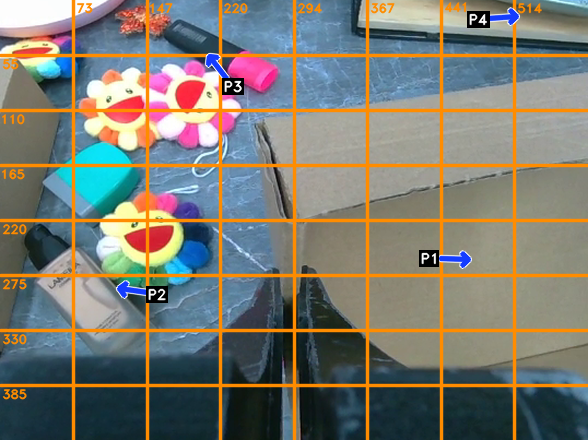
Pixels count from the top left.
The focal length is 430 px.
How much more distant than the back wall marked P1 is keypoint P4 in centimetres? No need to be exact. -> Around 19 cm
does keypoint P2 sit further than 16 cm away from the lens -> Yes
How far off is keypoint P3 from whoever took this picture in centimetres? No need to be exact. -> Around 35 cm
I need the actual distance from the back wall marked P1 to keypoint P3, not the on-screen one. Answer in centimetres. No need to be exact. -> Around 27 cm
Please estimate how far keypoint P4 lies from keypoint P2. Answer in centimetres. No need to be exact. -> Around 40 cm
